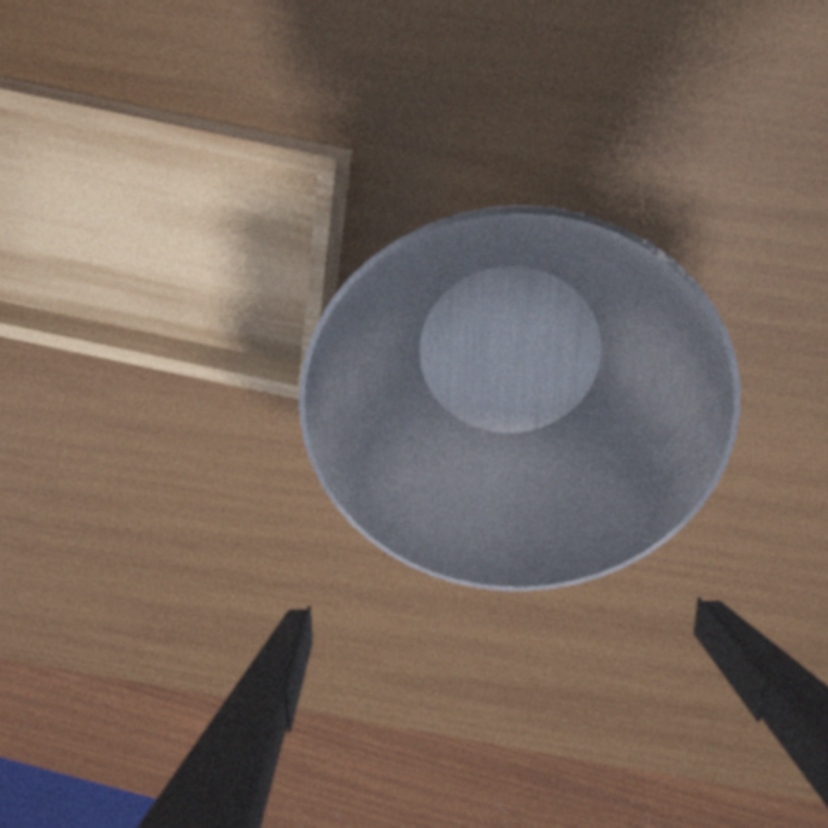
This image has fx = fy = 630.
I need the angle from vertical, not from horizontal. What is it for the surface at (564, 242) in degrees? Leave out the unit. 32
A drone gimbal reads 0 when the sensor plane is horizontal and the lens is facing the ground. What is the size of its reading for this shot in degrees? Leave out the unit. 30
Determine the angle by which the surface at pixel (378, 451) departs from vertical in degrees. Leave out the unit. 28
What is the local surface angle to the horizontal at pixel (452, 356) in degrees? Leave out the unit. 0
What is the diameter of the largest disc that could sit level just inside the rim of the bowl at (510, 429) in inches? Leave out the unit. 3.9
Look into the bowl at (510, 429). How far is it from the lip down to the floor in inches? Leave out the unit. 1.7
